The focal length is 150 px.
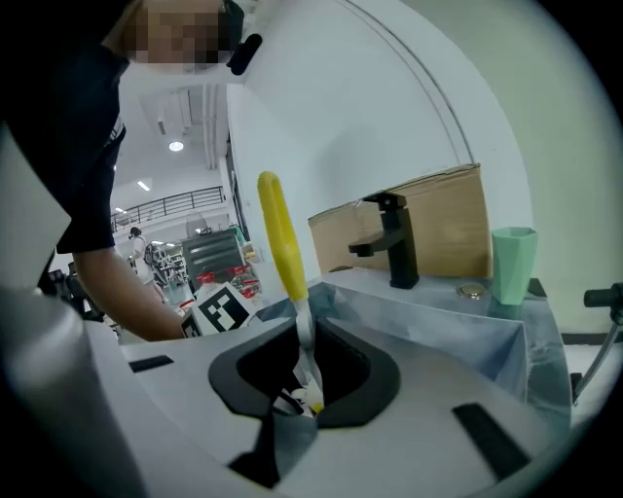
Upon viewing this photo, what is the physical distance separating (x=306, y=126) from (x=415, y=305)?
2.383 ft

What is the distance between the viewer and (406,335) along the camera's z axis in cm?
21.4

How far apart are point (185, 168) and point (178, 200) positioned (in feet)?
4.433

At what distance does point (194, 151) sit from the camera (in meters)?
4.381

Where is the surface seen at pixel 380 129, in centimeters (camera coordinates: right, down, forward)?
(18.4, -31.2, 31.0)

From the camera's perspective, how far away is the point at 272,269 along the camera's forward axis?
3.757 feet

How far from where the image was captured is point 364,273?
388 mm

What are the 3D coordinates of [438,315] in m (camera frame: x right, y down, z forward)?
(0.186, 0.101, 0.163)

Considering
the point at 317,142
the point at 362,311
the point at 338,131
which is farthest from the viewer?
the point at 317,142

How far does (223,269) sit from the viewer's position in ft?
3.770

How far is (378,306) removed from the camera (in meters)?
0.260

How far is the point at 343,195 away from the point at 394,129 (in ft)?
0.839

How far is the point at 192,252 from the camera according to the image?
1.030m

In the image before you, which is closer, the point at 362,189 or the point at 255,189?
the point at 362,189

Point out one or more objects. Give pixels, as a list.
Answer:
- brush (281,229)

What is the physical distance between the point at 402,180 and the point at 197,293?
138.3 centimetres

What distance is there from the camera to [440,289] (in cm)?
20.6

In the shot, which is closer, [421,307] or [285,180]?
[421,307]
